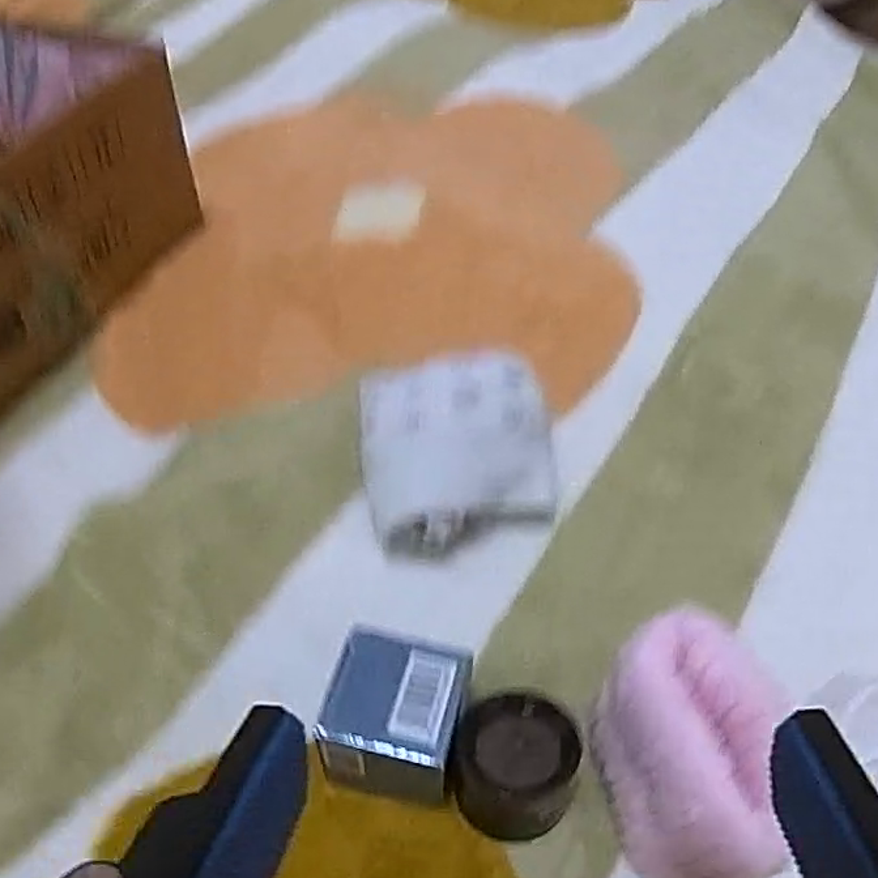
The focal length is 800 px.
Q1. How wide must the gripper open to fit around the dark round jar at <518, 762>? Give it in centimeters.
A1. about 3.5 centimeters

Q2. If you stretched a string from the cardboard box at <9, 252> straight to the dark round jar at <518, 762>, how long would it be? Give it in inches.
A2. about 10.1 inches

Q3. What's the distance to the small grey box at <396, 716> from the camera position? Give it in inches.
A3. about 8.2 inches

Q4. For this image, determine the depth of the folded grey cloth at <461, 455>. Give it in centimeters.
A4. about 25.6 centimeters

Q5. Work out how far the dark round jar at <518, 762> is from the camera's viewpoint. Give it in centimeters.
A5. about 21.2 centimeters

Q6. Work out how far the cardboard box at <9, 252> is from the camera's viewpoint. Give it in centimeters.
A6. about 24.2 centimeters

